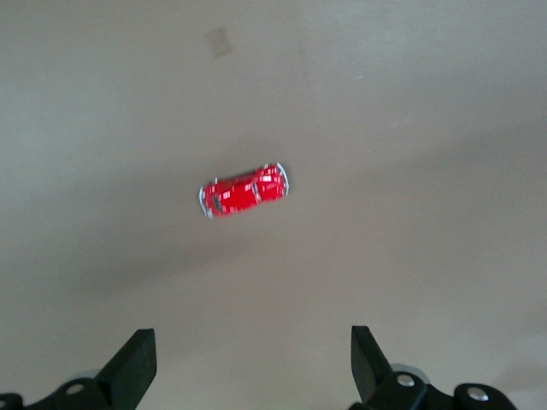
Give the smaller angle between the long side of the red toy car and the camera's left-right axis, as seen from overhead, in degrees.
20 deg
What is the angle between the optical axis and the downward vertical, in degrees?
18 deg
